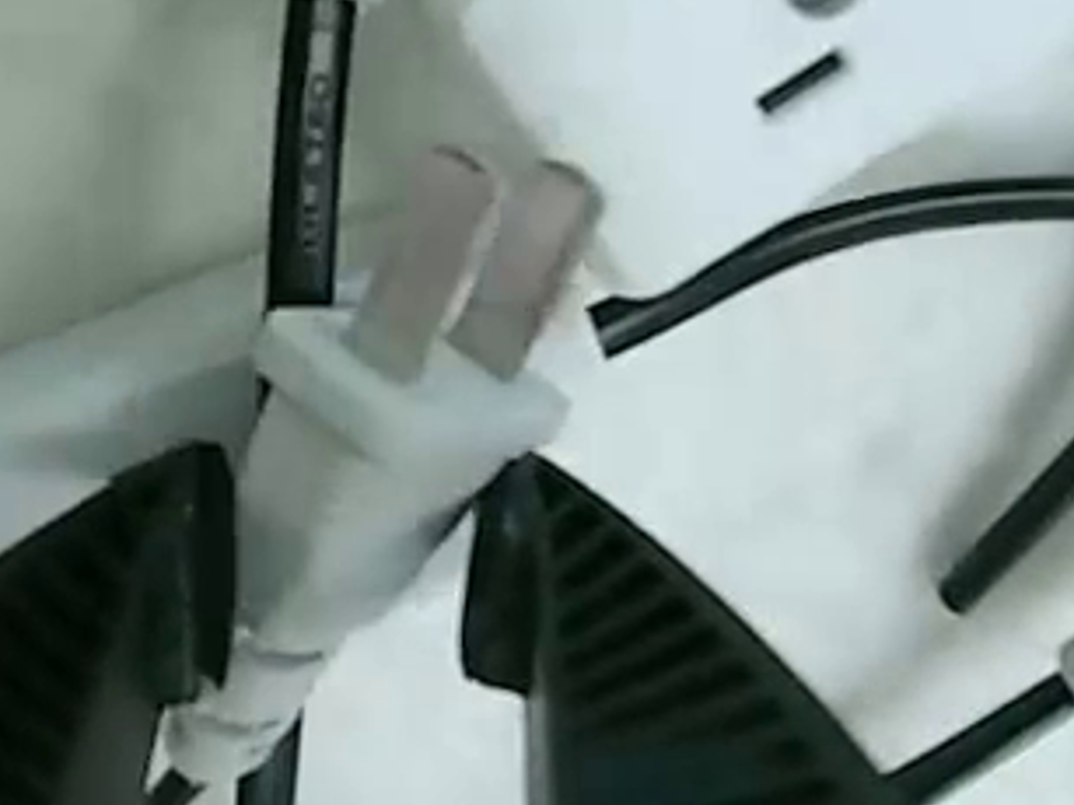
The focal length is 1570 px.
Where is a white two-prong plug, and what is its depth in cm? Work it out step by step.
Location: (393, 418)
Edge pixels: (257, 363), (447, 533)
Size in the image = √((447 - 257)² + (533 - 363)²) = 255 px
Actual size ≈ 2.0 cm
Depth = focal length × actual size / size in the image = 1570 × 2.0 / 255 = 12.3 cm
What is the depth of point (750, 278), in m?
0.13
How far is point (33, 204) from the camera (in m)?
0.14
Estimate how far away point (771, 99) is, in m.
0.12
